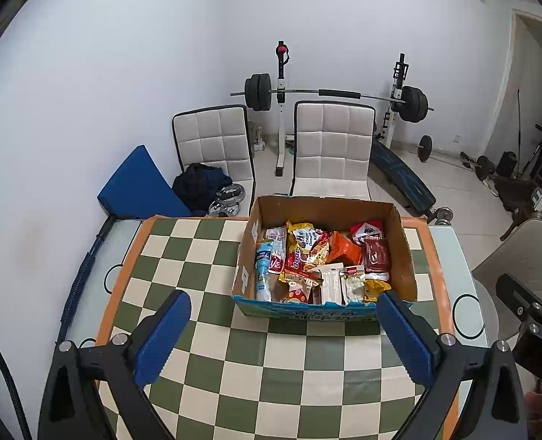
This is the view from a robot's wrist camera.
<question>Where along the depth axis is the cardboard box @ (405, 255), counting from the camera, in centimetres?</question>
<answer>40.7 cm</answer>
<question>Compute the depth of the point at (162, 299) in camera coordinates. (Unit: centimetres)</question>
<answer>48.6 cm</answer>
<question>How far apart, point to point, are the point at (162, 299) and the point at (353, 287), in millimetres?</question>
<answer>448 mm</answer>
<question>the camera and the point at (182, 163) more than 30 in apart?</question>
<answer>yep</answer>
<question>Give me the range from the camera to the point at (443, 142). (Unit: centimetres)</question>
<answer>197.0 cm</answer>
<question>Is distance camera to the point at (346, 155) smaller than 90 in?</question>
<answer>yep</answer>
